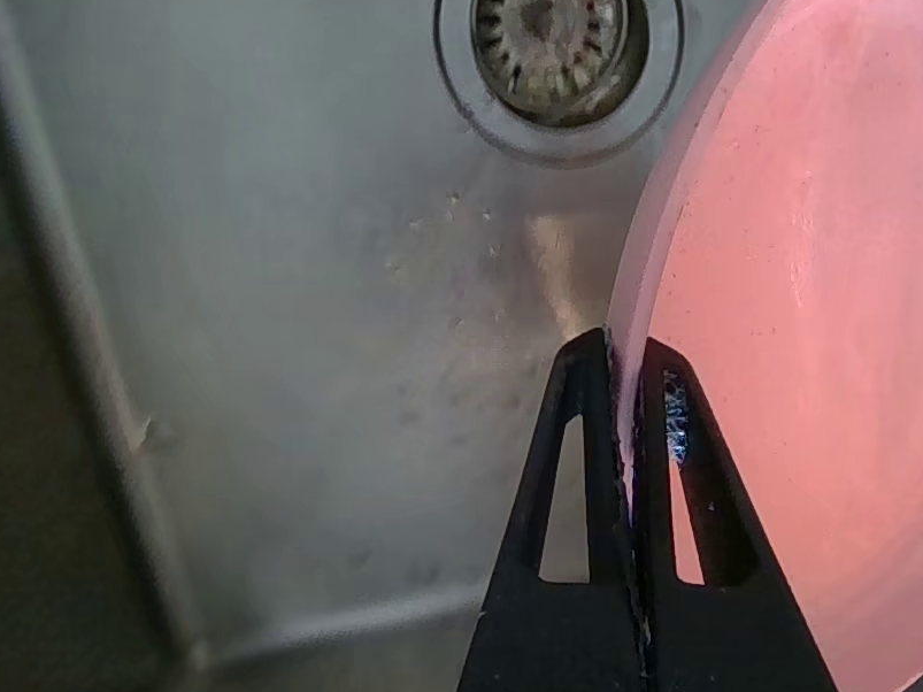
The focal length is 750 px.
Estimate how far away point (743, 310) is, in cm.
17.1
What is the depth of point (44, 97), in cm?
30.7
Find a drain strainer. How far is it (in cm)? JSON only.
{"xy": [555, 27], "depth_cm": 34.6}
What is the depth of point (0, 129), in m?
0.289
